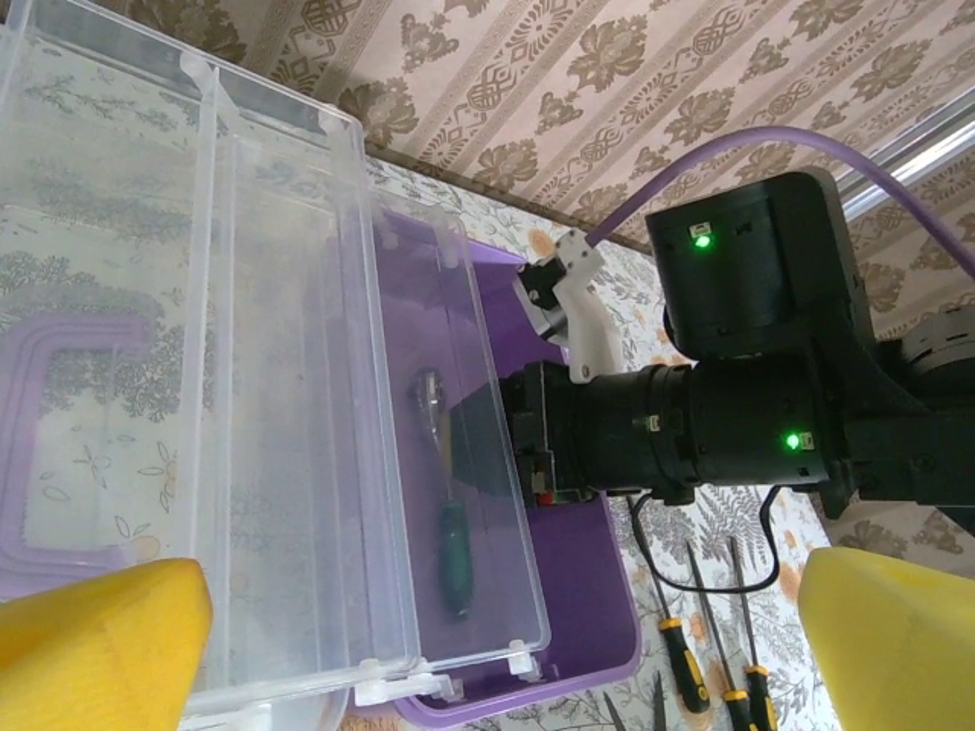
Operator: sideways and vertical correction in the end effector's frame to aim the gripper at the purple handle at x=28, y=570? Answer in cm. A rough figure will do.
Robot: left 18 cm; down 10 cm
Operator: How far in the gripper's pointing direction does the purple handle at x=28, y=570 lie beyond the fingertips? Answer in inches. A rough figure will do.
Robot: ~4 in
